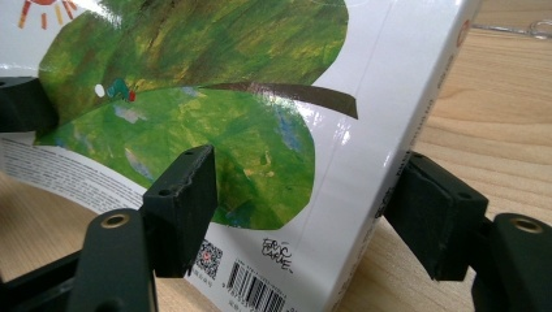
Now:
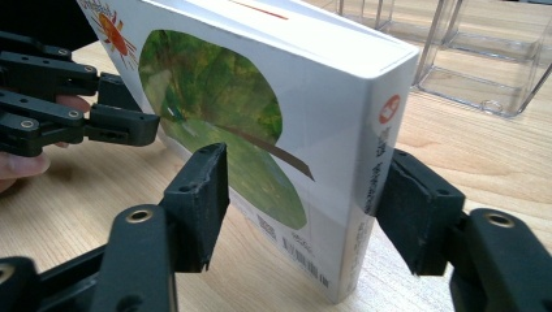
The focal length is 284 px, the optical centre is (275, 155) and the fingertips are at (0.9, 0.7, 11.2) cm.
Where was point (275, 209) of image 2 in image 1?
[250, 205]
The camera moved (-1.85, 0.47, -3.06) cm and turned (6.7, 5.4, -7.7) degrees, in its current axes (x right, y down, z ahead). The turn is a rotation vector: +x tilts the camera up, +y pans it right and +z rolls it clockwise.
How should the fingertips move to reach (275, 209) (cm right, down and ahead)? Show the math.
Same point in image 1: (250, 205)
Lens distortion: small
With the camera's turn undone = (250, 205) rotated by (-6.7, -5.4, 7.7) degrees = (213, 235)
Disparity in x = 213 - 275 = -62 px
Pixels from centre = 213 - 275 = -62 px
Depth = (focal length · move right - pixels from centre · move ahead) / disparity = (284 · (-1.85) - (-62) · (-3.06)) / (-62) = (-525.4 - 189.72) / (-62) = -715.12 / (-62) = 11.5 cm
Right of the camera = (x - centre x) · depth / focal length = (275 - 275) · 11.5 / 284 = 0.0 cm
Down from the camera = (y - centre y) · depth / focal length = (209 - 155) · 11.5 / 284 = 2.2 cm
From the fingertips = (right, down, depth) - fingertips = (0.0, 2.2, 11.5) - (0.9, 0.7, 11.2) = (-0.9, 1.5, 0.3) cm
Between the fingers? maybe
